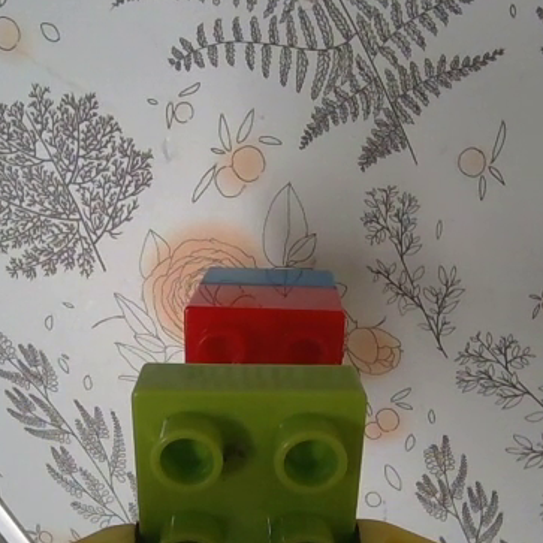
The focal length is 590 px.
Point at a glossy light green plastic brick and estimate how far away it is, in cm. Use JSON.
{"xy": [249, 449], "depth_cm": 8.1}
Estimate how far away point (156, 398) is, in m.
0.080
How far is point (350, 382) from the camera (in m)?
0.082
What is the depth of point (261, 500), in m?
0.083
